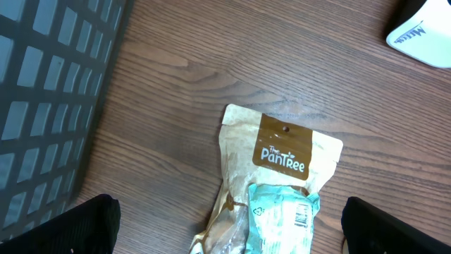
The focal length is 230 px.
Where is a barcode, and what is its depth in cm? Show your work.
Location: (301, 218)
Edge pixels: (300, 226), (302, 204)
Apparent size = √((302 - 300)² + (226 - 204)²) = 22 px
True size ≈ 2.2 cm
Depth = focal length · true size / apparent size = 230 · 2.2 / 22 = 23.0 cm
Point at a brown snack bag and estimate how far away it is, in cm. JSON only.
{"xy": [276, 154], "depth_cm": 25.8}
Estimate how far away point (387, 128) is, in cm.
28.8
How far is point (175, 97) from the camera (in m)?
0.289
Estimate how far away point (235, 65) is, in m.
0.287
